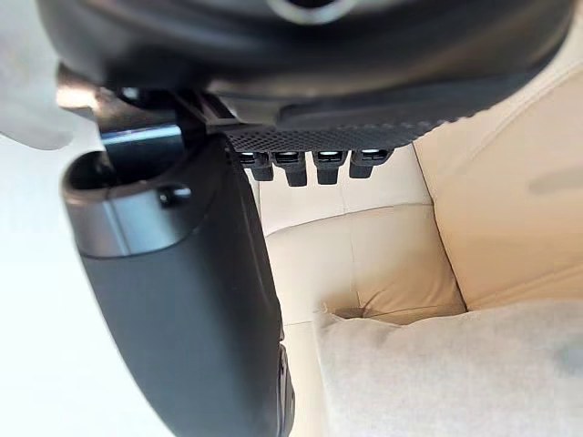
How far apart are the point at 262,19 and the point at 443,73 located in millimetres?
31

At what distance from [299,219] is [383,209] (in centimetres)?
16.7

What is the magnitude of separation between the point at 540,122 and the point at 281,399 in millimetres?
397

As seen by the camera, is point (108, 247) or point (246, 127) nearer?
point (108, 247)

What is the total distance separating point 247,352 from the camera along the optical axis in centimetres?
6.3

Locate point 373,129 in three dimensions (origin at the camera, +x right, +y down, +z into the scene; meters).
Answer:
(0.020, -0.024, 0.069)

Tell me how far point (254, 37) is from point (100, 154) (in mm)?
38

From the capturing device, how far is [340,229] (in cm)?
53.0

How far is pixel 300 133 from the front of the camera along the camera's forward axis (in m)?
0.068

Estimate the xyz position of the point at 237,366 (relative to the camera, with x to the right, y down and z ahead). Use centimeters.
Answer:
(-1.3, 3.2, 6.1)

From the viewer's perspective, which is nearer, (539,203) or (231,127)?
(231,127)

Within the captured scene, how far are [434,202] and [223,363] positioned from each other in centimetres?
53.9

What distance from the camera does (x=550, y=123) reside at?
296 mm

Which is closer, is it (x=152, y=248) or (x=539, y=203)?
(x=152, y=248)

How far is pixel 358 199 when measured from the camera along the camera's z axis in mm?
549

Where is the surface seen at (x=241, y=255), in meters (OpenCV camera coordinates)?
(-0.012, 0.007, 0.062)

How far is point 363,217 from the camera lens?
1.743ft

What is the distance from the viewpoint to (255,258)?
0.222 ft

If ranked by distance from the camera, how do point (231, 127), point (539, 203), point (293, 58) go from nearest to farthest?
point (293, 58) → point (231, 127) → point (539, 203)

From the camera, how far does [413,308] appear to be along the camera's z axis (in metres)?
0.439

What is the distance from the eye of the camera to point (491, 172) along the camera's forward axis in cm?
38.4

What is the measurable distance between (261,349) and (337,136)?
58mm

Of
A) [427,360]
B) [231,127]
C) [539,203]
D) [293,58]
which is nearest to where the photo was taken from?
[293,58]
